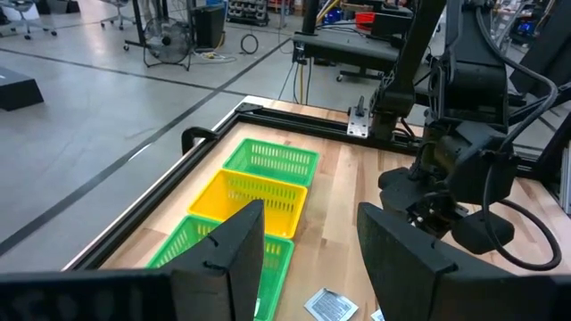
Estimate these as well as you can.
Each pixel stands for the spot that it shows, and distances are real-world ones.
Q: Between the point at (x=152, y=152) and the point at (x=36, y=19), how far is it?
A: About 157.3 inches
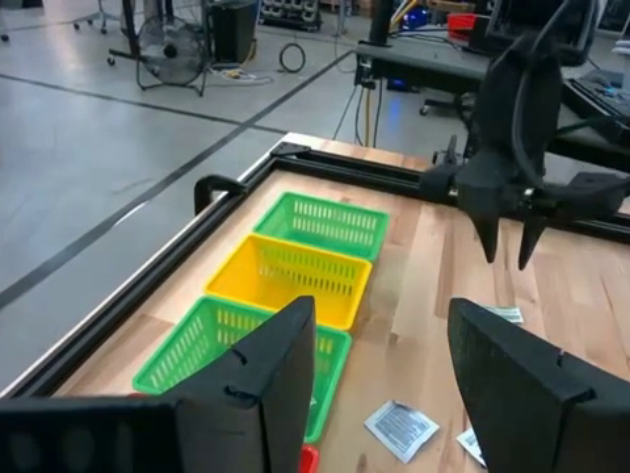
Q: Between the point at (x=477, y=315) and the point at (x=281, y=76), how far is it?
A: About 170.2 inches
